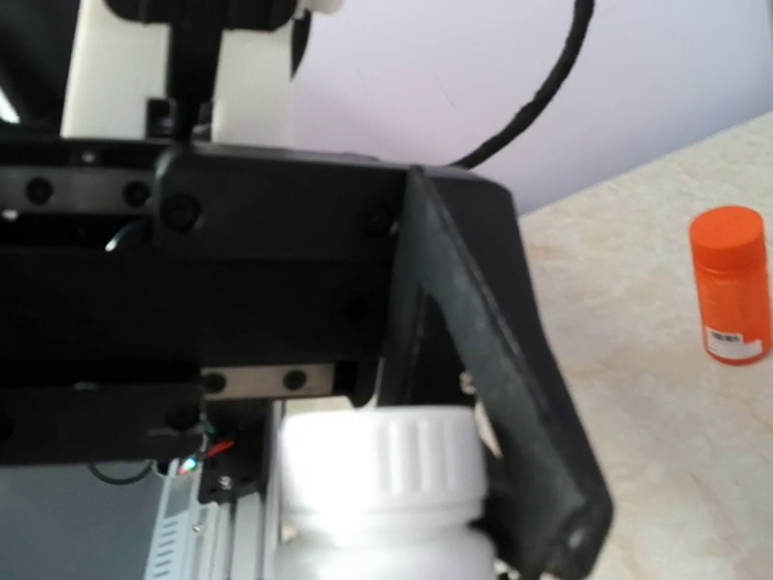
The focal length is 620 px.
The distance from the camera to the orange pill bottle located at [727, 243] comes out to 37 centimeters.
